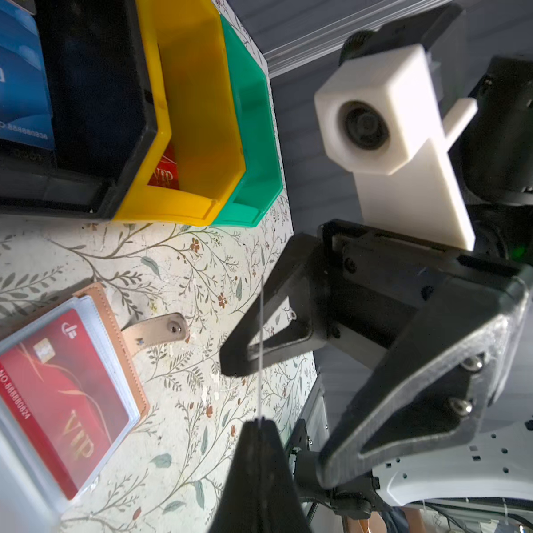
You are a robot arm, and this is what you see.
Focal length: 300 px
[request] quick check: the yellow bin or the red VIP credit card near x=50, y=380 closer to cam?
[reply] The red VIP credit card.
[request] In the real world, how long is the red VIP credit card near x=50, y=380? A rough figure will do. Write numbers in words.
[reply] Three inches.
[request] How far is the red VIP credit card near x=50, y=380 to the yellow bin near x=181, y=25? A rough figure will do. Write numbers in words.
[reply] Eleven inches.
